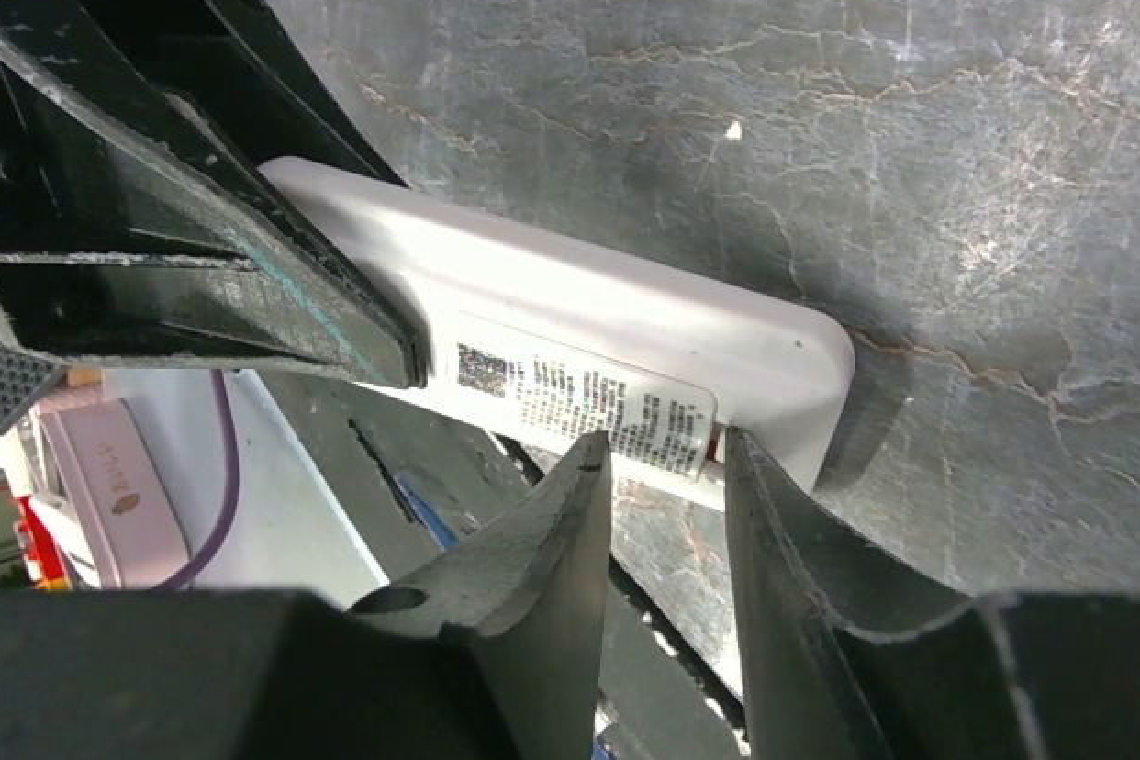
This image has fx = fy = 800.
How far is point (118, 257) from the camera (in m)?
0.15
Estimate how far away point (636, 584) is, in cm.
22.5
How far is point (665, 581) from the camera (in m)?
0.21
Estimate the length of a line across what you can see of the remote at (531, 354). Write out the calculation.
Actual size ≈ 4.4 cm
Endpoints: (508, 435), (567, 236)
Size in pixels = √((567 − 508)² + (435 − 236)²) = 208 px
